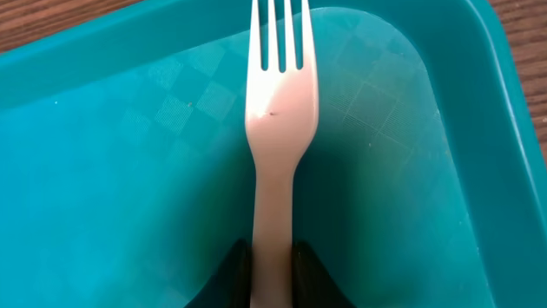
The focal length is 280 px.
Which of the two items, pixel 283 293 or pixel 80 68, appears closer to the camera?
pixel 283 293

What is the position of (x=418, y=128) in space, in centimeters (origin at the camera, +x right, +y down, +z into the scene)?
(4.9, -0.8, 9.4)

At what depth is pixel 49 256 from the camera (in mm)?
116

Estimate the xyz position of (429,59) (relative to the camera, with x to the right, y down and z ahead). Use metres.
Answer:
(0.051, -0.031, 0.092)

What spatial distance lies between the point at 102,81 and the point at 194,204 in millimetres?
63

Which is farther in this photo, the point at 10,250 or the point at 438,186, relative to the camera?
the point at 10,250

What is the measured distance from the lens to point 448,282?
0.093m

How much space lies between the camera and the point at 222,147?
0.105 m

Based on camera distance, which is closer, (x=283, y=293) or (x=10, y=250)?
(x=283, y=293)

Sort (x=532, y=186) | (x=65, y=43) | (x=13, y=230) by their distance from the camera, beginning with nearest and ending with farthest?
(x=532, y=186), (x=65, y=43), (x=13, y=230)

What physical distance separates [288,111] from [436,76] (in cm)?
4.9

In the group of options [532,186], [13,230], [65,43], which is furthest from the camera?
[13,230]

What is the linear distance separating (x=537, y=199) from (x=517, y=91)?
30 millimetres

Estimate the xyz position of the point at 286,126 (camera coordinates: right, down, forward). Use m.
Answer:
(0.004, -0.009, 0.095)

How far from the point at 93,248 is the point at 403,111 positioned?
13.0cm

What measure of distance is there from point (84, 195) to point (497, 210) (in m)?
0.148

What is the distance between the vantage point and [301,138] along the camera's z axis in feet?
0.311

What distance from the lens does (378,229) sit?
0.315 feet

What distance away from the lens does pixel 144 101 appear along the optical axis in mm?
110

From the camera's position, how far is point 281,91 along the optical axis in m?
0.096

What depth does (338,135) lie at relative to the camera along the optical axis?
99mm

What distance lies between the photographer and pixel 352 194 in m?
0.098

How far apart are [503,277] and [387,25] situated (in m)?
0.089
